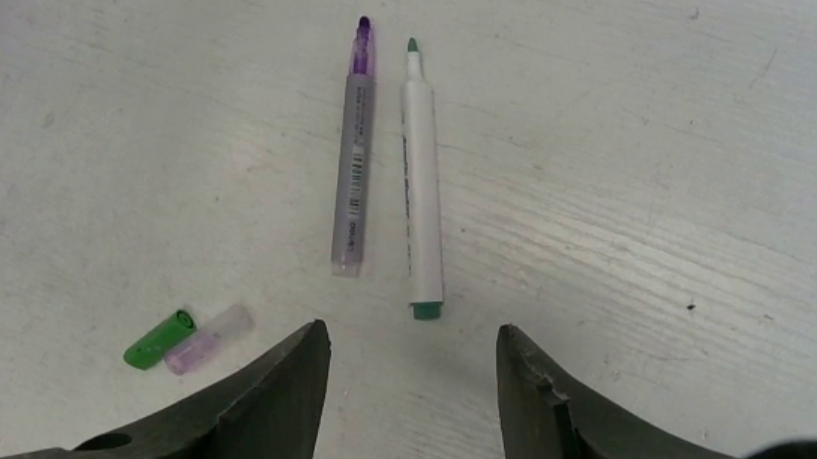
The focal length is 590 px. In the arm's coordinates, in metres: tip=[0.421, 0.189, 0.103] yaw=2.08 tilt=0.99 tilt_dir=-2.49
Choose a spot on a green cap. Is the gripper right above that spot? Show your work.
Green cap: pixel (426, 311)
Going straight down, the gripper lands at: (465, 334)
Offset right in the image ≈ -0.014 m
Offset up in the image ≈ 0.009 m
Image right, in the arm's axes = (cos(yaw), sin(yaw)) = (cos(2.08), sin(2.08)) = (-0.487, 0.873)
Image up, in the arm's axes = (-sin(yaw), cos(yaw)) = (-0.873, -0.487)
Move = offset right * image right + offset up * image up = -0.014 * (-0.487, 0.873) + 0.009 * (-0.873, -0.487) = (-0.001, -0.017) m
Target = tip + move = (0.421, 0.189) + (-0.001, -0.017) = (0.420, 0.172) m
Distance to move = sqrt((-0.001)^2 + (-0.017)^2) = 0.017 m
Lined up (within 0.02 m)? 0.017 < 0.02, so yes
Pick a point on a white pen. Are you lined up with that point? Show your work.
White pen: pixel (423, 209)
Going straight down, the gripper lands at: (465, 334)
Offset right in the image ≈ -0.015 m
Offset up in the image ≈ 0.049 m
Image right, in the arm's axes = (cos(yaw), sin(yaw)) = (cos(2.08), sin(2.08)) = (-0.487, 0.873)
Image up, in the arm's axes = (-sin(yaw), cos(yaw)) = (-0.873, -0.487)
Move = offset right * image right + offset up * image up = -0.015 * (-0.487, 0.873) + 0.049 * (-0.873, -0.487) = (-0.035, -0.037) m
Target = tip + move = (0.421, 0.189) + (-0.035, -0.037) = (0.386, 0.152) m
Distance to move = sqrt((-0.035)^2 + (-0.037)^2) = 0.051 m
Lined up (within 0.02 m)? 0.051 >= 0.02, so no
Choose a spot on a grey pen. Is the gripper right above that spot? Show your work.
Grey pen: pixel (360, 86)
Going straight down, the gripper lands at: (465, 334)
Offset right in the image ≈ -0.040 m
Offset up in the image ≈ 0.098 m
Image right, in the arm's axes = (cos(yaw), sin(yaw)) = (cos(2.08), sin(2.08)) = (-0.487, 0.873)
Image up, in the arm's axes = (-sin(yaw), cos(yaw)) = (-0.873, -0.487)
Move = offset right * image right + offset up * image up = -0.040 * (-0.487, 0.873) + 0.098 * (-0.873, -0.487) = (-0.066, -0.083) m
Target = tip + move = (0.421, 0.189) + (-0.066, -0.083) = (0.355, 0.106) m
Distance to move = sqrt((-0.066)^2 + (-0.083)^2) = 0.106 m
Lined up (within 0.02 m)? 0.106 >= 0.02, so no
